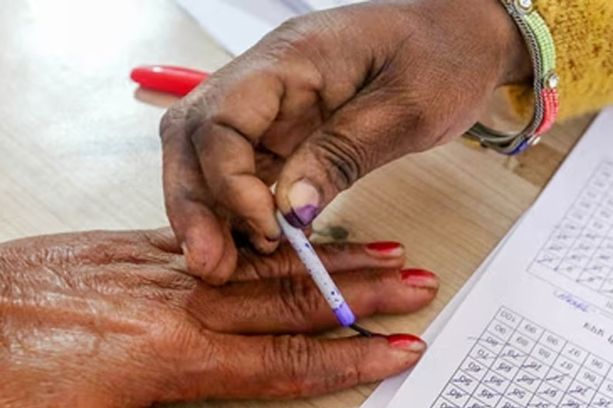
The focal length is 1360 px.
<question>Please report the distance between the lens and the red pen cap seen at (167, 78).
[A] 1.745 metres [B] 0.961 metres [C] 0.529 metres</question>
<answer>C</answer>
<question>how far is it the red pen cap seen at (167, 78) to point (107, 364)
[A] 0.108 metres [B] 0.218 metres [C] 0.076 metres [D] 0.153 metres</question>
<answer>D</answer>
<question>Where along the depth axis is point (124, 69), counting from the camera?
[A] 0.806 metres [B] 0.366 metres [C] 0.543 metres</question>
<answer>C</answer>
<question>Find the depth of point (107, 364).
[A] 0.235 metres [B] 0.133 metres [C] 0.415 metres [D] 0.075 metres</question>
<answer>C</answer>
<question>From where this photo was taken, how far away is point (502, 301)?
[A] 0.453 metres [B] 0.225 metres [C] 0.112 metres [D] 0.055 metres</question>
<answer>A</answer>
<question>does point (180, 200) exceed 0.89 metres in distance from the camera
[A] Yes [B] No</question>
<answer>B</answer>
